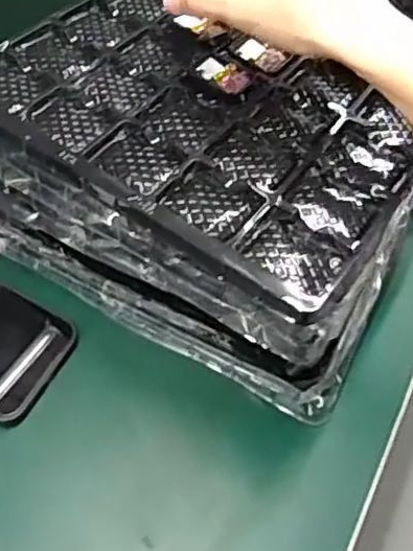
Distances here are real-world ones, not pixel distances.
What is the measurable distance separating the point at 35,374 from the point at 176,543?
0.129 meters

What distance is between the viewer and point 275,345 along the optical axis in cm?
40.7

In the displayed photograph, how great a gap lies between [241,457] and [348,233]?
15.3 cm

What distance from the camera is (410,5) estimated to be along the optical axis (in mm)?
659

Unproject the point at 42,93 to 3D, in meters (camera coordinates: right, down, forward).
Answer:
(-0.113, -0.124, 0.436)

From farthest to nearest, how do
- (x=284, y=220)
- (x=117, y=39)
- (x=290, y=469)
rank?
(x=117, y=39)
(x=290, y=469)
(x=284, y=220)

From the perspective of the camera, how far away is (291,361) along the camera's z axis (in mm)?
406

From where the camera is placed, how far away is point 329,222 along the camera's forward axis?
400 mm

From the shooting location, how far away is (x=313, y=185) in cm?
41.6

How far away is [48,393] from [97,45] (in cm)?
24.8

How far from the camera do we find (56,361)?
44.7 cm

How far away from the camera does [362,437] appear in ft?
1.478

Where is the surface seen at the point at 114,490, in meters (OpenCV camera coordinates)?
(-0.054, 0.121, 0.414)

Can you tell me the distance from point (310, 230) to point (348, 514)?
0.549 ft

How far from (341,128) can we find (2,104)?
0.230 meters

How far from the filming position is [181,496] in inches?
16.52

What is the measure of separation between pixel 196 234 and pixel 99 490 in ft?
0.524

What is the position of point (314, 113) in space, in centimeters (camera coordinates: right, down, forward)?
(7.5, -11.3, 45.2)

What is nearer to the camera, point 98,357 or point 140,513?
point 140,513

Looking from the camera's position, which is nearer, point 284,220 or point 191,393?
point 284,220

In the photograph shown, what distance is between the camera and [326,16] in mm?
382

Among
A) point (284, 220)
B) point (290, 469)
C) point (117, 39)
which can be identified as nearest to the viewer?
point (284, 220)
